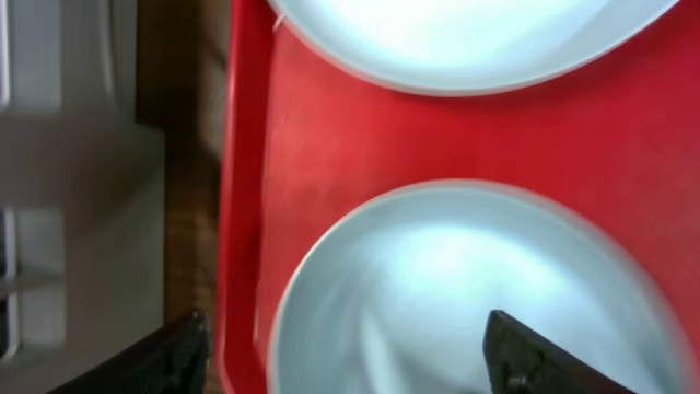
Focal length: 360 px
Q: Find the real distance, not the image one, between the spot at (292, 170) and the pale blue bowl located at (459, 286). Answer in centimeters. Roughly is fine.
A: about 9 cm
Q: What's the spatial distance between the spot at (438, 371) and the spot at (229, 166), in centimeters? Roughly is fine.
A: about 13 cm
Q: Measure the straight-line distance from the spot at (346, 96) to the spot at (621, 131). Answer in centimeters. Roughly is fine.
A: about 11 cm
